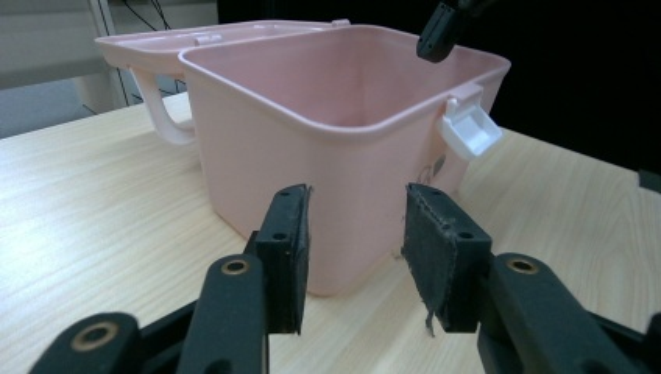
Find the pink box and give the pixel. Answer: (258, 133)
How much distance separates the camera from the point at (30, 33) (millimeters)? Answer: 1171
How far is the latch from me, looking through this camera (millimeters)? Answer: 211
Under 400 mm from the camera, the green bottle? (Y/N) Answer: not in view
Guess how far the wooden table at (86, 203) is from the lens. Use millimeters. Answer: 283
Need depth of the point at (387, 312) from the camera. Use millimeters. Answer: 224
